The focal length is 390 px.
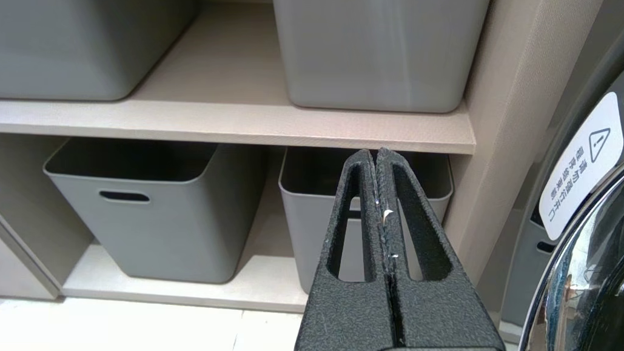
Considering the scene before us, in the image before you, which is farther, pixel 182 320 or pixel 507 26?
pixel 182 320

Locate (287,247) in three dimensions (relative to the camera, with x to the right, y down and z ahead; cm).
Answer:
(-5.3, 15.6, 86.1)

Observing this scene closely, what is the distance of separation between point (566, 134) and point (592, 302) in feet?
0.37

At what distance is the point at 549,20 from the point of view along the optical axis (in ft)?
1.01

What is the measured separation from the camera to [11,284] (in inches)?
31.04

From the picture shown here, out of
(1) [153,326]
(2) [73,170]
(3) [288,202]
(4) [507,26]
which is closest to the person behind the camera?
(4) [507,26]

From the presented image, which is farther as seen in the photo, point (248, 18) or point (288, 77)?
point (248, 18)

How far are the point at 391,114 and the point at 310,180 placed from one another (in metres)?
0.29

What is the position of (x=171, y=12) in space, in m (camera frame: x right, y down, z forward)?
(-0.233, -0.272, 0.669)

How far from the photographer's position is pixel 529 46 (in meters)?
0.33

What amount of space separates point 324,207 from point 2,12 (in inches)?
17.76

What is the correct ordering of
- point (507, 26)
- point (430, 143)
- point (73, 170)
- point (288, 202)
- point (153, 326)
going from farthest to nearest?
point (153, 326), point (73, 170), point (288, 202), point (430, 143), point (507, 26)

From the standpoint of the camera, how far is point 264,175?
96.0 centimetres

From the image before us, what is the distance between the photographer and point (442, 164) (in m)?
0.60

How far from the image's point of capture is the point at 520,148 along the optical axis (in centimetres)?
39.3

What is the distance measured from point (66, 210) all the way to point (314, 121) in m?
0.59

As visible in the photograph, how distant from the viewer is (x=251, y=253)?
85.1cm

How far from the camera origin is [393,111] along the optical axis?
51.3cm

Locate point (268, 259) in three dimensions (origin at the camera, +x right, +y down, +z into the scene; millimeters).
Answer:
(-92, 177, 842)

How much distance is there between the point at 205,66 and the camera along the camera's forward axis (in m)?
0.63

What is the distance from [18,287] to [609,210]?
96.3 cm

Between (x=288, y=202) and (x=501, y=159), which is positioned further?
(x=288, y=202)

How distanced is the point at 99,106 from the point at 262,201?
1.449 ft
